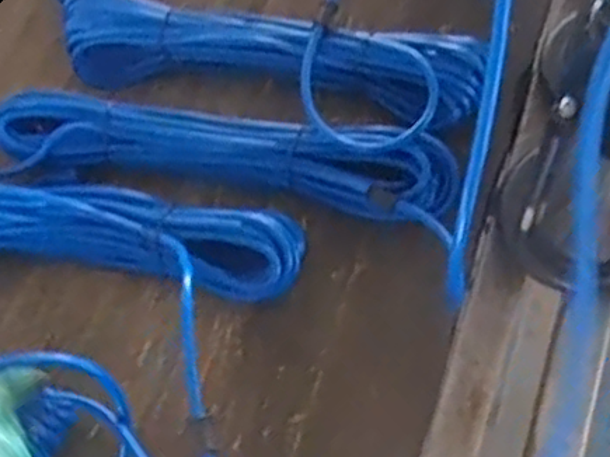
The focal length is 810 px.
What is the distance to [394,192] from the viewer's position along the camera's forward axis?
1.965 feet

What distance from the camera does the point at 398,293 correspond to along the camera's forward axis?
0.597 m

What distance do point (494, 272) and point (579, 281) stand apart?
64mm

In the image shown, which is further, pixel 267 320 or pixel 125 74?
pixel 125 74

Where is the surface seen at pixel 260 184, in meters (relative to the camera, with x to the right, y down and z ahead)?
(-0.035, -0.034, 0.635)

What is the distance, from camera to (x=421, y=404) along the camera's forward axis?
56.6 centimetres

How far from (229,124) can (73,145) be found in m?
0.125

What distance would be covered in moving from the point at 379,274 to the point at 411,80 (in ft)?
0.500

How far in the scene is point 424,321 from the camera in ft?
1.929

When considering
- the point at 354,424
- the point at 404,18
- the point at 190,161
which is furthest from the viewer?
the point at 404,18

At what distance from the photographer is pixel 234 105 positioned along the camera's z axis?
27.19 inches

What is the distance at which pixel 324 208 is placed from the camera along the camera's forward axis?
0.634 m

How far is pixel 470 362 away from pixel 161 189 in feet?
0.898

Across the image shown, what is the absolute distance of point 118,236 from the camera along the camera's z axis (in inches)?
23.82

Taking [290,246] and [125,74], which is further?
[125,74]

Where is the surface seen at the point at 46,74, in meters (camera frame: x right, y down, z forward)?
(-0.239, -0.142, 0.769)

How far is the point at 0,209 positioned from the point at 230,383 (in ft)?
0.710

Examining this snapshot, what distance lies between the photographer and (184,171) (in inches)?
25.37

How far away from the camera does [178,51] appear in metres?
0.679

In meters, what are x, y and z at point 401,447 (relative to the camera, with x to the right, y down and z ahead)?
(0.066, 0.151, 0.554)

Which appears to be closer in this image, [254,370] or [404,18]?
[254,370]

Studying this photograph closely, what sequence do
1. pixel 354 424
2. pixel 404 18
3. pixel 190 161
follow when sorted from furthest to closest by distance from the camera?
pixel 404 18 → pixel 190 161 → pixel 354 424

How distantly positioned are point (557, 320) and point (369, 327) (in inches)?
5.35
